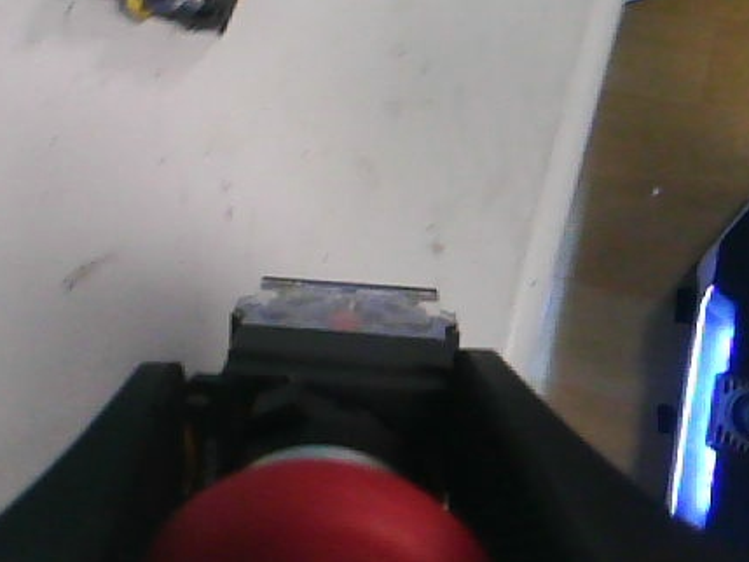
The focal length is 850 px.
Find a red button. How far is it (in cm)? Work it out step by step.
Pixel: (316, 550)
Edges: (161, 532), (470, 532)
Span in the image = 470 − 161 = 309 px
Actual span ≈ 2.7 cm
Depth = focal length × actual span / span in the image = 850 × 2.7 / 309 = 7.4 cm
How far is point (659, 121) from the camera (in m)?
1.09
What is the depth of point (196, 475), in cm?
10.2
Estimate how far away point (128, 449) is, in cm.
8.2
